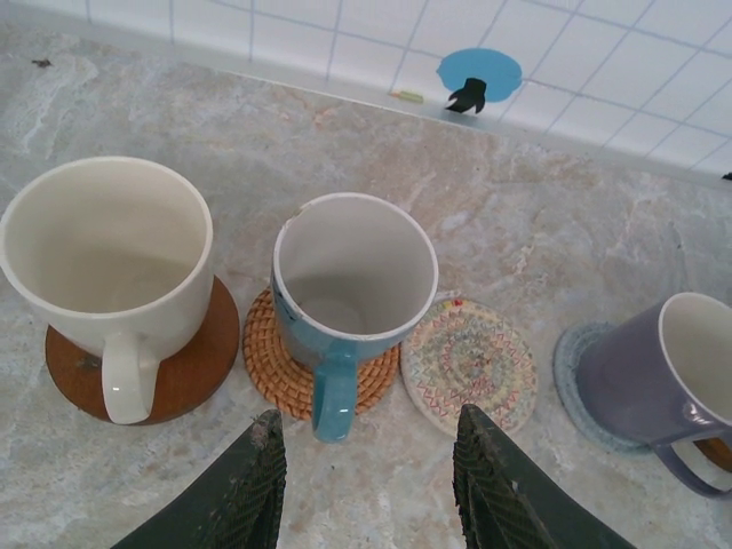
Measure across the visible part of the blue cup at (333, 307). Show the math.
Physical size ~ 6.7 cm
Edges: (271, 267), (393, 346)
Apparent size = sqrt((393 - 271)**2 + (346 - 267)**2) = 145 px
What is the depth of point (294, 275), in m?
0.264
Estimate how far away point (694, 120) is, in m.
0.505
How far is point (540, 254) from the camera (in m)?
0.403
